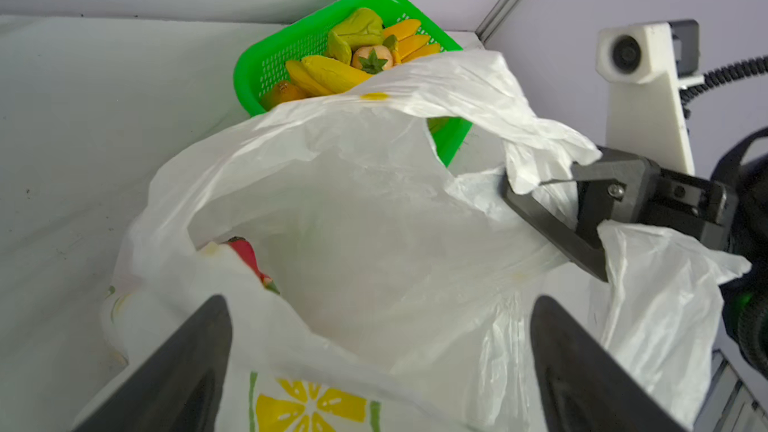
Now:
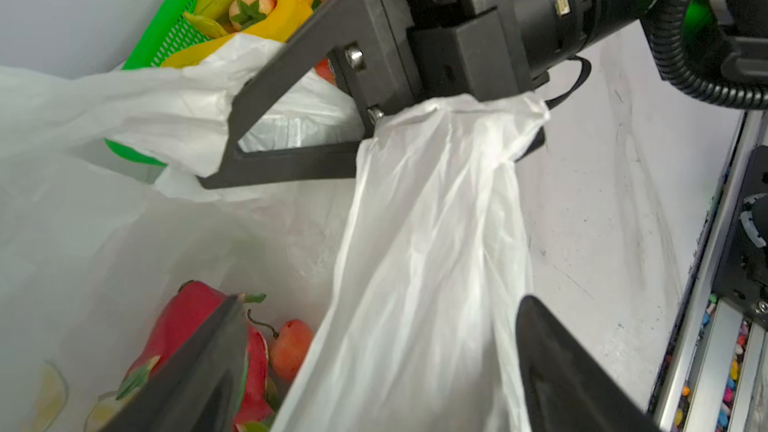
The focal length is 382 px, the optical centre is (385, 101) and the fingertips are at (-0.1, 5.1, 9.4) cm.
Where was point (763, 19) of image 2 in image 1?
out of view
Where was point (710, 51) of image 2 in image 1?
out of view
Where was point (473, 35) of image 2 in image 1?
[711, 230]
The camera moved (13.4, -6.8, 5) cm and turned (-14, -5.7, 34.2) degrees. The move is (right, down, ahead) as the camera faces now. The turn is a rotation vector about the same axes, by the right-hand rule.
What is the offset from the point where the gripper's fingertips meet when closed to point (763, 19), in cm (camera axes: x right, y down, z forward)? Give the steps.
Same point in image 1: out of view, so can't triangulate
Depth by eye: about 14.1 cm
Right of the camera: about 14.0 cm
Down from the camera: about -2.8 cm
From the fingertips = (right, down, depth) - fingertips = (14.0, -2.8, 14.1) - (-0.1, 5.1, 9.4) = (14.1, -7.9, 4.7) cm
Would closing now pinch that exact spot? no
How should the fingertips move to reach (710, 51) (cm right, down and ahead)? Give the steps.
Same point in image 1: out of view, so can't triangulate
Depth by eye: about 15.0 cm
Right of the camera: about 12.8 cm
Down from the camera: about -1.8 cm
From the fingertips = (right, down, depth) - fingertips = (12.8, -1.8, 15.0) - (-0.1, 5.1, 9.4) = (12.9, -6.9, 5.6) cm
Would closing now pinch that exact spot? no
